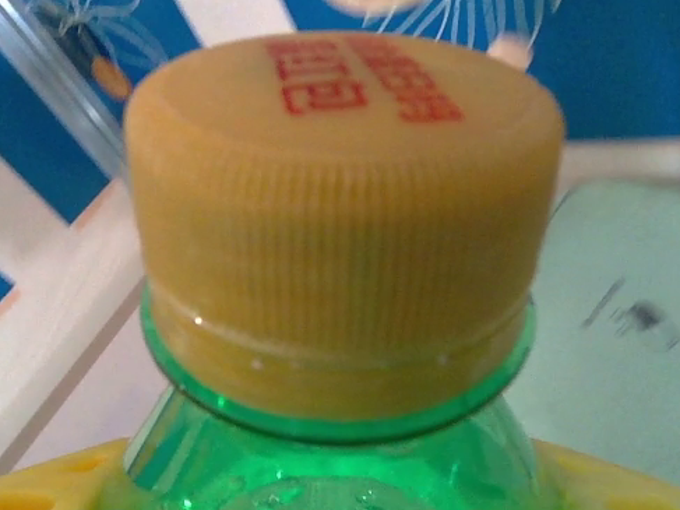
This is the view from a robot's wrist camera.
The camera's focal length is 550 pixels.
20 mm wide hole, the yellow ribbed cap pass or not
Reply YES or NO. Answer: NO.
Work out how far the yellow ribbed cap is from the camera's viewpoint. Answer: Around 53 mm.
